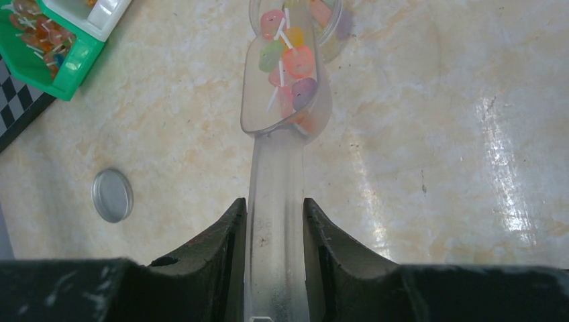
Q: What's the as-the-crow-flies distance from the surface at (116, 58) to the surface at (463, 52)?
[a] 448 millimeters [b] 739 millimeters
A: a
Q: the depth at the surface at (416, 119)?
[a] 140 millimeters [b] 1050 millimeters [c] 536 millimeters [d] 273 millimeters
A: d
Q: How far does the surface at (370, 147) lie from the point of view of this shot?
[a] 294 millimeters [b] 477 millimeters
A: a
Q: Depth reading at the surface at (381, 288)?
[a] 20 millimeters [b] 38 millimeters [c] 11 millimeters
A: b
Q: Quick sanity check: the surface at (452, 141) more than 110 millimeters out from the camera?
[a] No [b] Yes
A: b
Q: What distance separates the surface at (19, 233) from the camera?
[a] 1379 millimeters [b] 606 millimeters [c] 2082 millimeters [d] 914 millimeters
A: b
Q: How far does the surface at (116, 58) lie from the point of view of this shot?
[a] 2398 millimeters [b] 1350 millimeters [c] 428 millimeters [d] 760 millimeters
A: c
